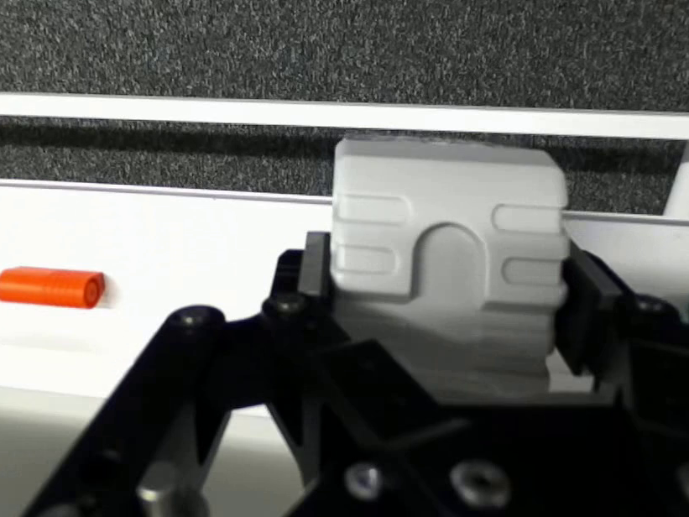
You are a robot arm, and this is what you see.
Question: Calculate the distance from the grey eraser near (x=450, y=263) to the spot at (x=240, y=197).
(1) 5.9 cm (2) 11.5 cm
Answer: 2

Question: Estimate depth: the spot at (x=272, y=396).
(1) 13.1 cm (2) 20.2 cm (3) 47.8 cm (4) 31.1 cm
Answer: 1

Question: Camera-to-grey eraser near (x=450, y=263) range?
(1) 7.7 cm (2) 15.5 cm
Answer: 2

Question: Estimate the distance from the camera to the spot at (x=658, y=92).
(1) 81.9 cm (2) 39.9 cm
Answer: 1

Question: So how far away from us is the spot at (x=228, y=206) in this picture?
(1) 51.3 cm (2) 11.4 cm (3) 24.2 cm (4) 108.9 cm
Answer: 3

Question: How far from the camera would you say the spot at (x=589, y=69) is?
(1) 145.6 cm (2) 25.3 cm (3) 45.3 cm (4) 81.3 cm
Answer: 4

